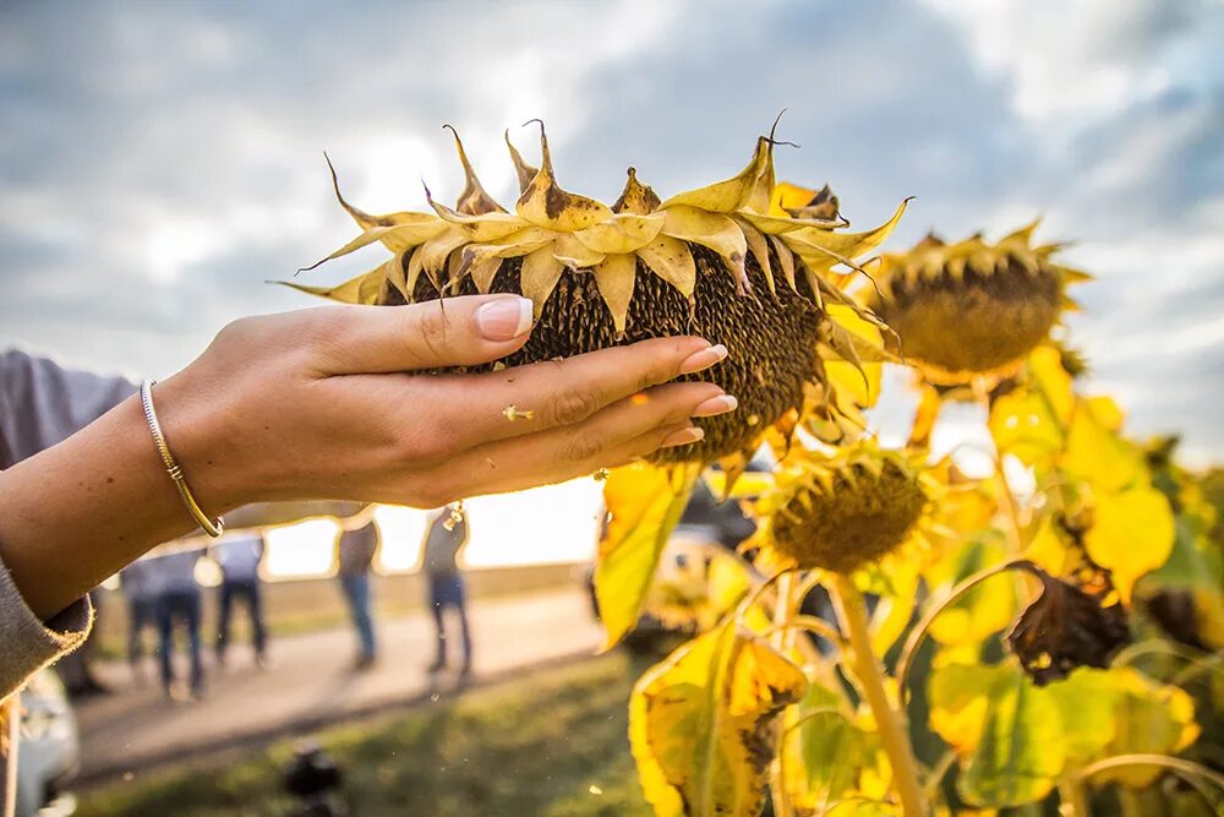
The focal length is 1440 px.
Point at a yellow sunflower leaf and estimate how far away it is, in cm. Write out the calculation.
Pixel: (637, 539)
Endpoints: (605, 647), (659, 468)
Span in pixels = sqrt((659 - 605)^2 + (647 - 468)^2) = 187 px
Physical span: about 6.7 cm
Depth = focal length * physical span / span in pixels = 1440 * 6.7 / 187 = 51.6 cm
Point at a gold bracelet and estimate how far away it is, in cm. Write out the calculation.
Pixel: (174, 466)
Endpoints: (141, 384), (213, 538)
Span in pixels = sqrt((213 - 141)^2 + (538 - 384)^2) = 170 px
Physical span: about 5.5 cm
Depth = focal length * physical span / span in pixels = 1440 * 5.5 / 170 = 46.6 cm
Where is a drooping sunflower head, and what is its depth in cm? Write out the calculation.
Pixel: (645, 277)
Endpoints: (342, 203), (875, 321)
Span in pixels = sqrt((875 - 342)^2 + (321 - 203)^2) = 546 px
Physical span: about 16.6 cm
Depth = focal length * physical span / span in pixels = 1440 * 16.6 / 546 = 43.8 cm
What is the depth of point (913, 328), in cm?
59.1
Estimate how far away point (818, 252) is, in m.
0.441
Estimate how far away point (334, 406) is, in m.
0.456
